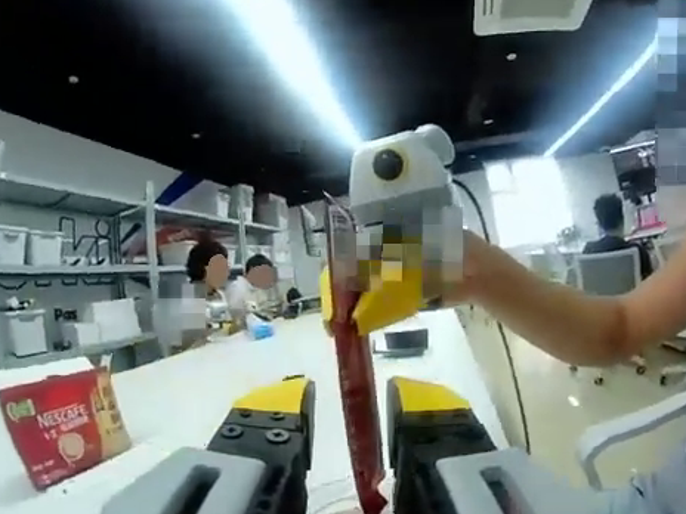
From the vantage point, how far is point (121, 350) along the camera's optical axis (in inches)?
81.95

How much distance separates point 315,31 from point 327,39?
13.4cm

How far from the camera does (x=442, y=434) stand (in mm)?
69

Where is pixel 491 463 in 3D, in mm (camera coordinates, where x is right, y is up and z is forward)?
(32, -47, 53)

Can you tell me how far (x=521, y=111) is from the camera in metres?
3.280

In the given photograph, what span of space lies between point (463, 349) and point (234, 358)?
82.7 centimetres

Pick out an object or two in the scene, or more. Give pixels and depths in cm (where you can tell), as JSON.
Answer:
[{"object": "white worktop", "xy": [179, 399], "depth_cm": 68.1}, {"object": "red Nescafe box", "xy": [52, 423]}, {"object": "coffee pouch", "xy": [355, 381], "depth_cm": 12.1}]

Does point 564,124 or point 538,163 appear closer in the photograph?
point 564,124

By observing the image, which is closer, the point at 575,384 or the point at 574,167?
the point at 575,384

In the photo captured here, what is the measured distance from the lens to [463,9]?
5.228 feet

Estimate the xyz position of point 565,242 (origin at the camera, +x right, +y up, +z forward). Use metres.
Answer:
(3.382, 0.160, 3.869)

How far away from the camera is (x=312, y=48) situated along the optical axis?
6.765ft

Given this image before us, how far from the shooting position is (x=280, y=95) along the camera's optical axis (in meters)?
2.653

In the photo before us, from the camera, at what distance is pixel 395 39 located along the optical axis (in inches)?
79.16

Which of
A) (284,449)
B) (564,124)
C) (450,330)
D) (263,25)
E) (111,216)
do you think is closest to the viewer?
(284,449)

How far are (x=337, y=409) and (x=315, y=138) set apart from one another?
3652 millimetres

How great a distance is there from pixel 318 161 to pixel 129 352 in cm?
362.8

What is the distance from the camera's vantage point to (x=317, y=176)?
5175mm
